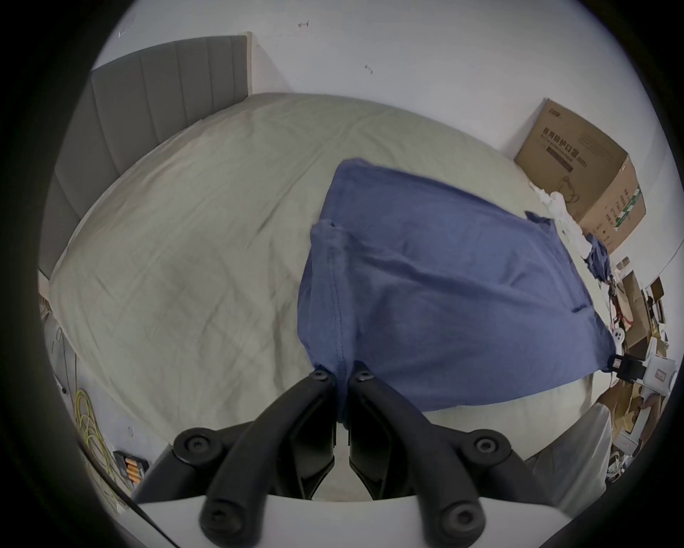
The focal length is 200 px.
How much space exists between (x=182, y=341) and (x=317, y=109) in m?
0.695

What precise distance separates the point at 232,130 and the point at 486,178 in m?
0.667

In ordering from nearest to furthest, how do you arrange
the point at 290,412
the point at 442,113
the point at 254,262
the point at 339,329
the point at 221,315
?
the point at 290,412 < the point at 339,329 < the point at 221,315 < the point at 254,262 < the point at 442,113

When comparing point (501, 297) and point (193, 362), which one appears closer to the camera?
point (193, 362)

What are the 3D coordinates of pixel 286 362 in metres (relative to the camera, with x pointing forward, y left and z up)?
(0.142, 0.043, -0.067)

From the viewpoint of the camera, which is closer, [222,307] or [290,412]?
[290,412]

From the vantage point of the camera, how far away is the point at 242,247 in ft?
0.629

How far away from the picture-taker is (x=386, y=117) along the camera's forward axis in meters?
0.543

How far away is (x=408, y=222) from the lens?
0.241 metres

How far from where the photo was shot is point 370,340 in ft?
0.522

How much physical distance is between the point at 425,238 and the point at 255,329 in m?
0.208

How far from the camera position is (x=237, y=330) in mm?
148

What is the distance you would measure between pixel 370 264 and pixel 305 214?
9.8 centimetres

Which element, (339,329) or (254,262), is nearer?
(339,329)

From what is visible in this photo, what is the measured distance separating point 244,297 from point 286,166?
0.224m

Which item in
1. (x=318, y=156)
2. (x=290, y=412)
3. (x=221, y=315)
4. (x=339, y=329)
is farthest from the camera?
(x=318, y=156)

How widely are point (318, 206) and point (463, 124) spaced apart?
105.6cm

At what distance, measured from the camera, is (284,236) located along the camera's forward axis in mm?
206

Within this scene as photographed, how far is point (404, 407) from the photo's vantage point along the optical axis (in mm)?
62

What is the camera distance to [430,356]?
0.160 m

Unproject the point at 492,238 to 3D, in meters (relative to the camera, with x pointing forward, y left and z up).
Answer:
(0.260, -0.236, 0.058)

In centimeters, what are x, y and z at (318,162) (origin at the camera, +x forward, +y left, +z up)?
(29.9, 4.0, 18.6)

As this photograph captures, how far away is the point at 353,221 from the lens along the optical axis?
0.227m
